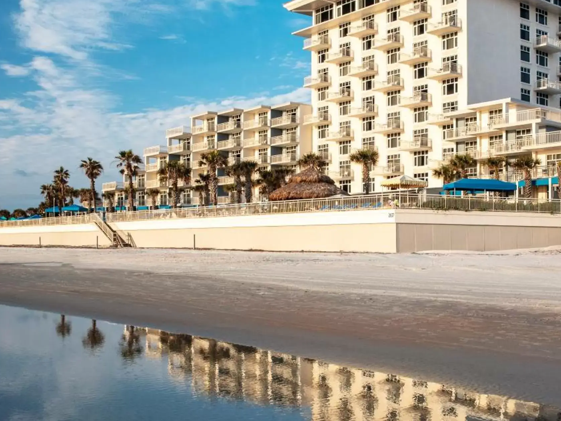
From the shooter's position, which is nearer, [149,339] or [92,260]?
[149,339]

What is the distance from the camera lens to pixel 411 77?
73.6m

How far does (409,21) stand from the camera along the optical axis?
73753mm

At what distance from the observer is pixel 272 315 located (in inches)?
566

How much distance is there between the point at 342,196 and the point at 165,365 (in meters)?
33.7

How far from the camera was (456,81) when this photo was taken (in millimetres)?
69417

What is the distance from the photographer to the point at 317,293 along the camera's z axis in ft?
61.5

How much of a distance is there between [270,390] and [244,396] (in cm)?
36

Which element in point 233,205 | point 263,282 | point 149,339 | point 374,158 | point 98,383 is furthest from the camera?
point 374,158

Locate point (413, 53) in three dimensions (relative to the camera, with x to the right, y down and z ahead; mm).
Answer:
(14017, -16486, 72548)

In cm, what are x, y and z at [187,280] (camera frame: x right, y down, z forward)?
(-335, 253, 2470)

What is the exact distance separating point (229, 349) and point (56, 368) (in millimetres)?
2590

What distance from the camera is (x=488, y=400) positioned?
703cm

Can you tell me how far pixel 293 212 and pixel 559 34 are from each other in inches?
1914

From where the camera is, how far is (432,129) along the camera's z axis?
70.7 metres

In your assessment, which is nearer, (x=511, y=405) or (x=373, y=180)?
(x=511, y=405)

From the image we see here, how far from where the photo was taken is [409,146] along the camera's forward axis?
71.5 meters

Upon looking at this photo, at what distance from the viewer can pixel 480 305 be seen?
1516 centimetres

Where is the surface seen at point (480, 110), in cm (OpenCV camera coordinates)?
(1918, -953, 6555)

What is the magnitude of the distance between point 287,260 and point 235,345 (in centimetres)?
2335

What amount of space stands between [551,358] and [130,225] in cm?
5667

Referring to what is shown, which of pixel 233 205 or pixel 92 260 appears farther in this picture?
pixel 233 205

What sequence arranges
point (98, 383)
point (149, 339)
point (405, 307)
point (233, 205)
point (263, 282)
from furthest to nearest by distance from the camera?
point (233, 205) → point (263, 282) → point (405, 307) → point (149, 339) → point (98, 383)
